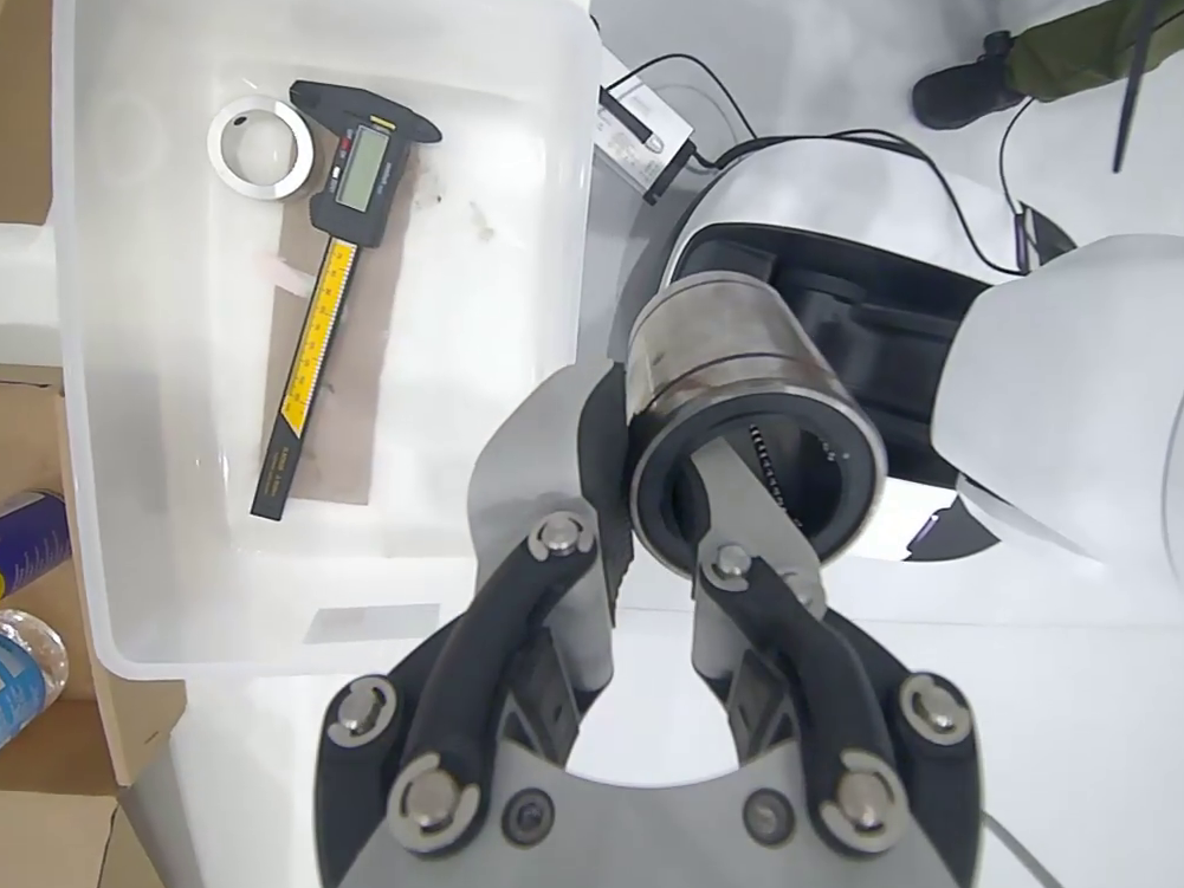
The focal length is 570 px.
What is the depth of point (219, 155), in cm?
26.7
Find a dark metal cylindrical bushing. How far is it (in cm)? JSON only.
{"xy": [722, 358], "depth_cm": 12.5}
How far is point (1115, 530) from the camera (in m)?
0.31
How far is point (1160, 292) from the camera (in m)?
0.31
